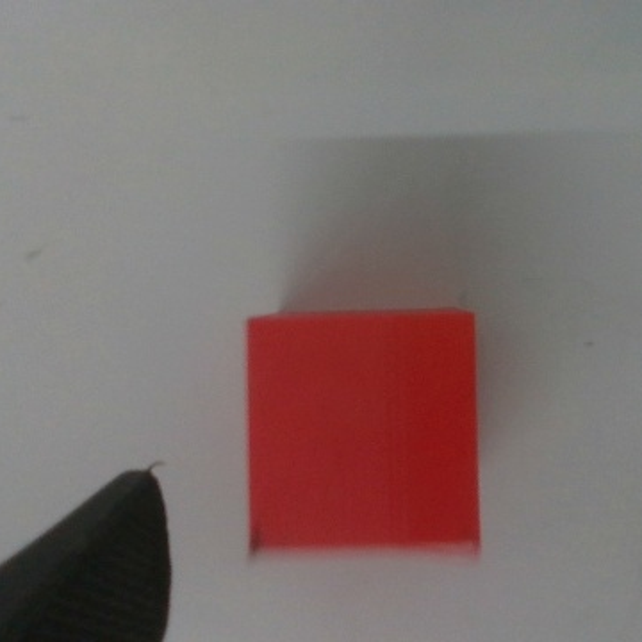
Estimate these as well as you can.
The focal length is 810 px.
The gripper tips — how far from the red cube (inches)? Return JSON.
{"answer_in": 2.4}

